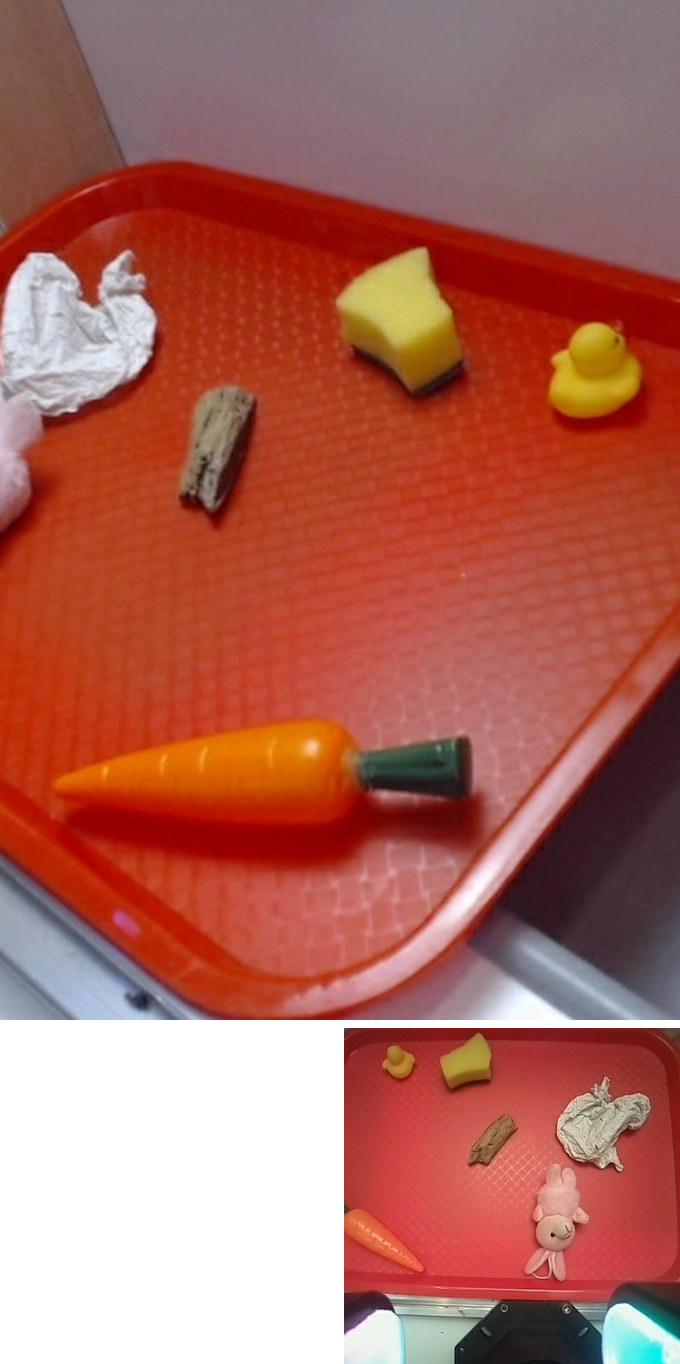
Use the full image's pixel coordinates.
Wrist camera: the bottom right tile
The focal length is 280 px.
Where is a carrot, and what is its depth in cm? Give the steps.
Position in the image: (375, 1236)
Edge pixels: (363, 1245), (380, 1223)
Apparent span = sqrt((380 - 363)^2 + (1245 - 1223)^2) = 28 px
Physical span ≈ 2.7 cm
Depth = focal length * physical span / apparent span = 280 * 2.7 / 28 = 27.0 cm
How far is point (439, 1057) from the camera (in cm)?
31.0
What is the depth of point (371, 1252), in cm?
28.7
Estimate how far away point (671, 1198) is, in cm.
28.5
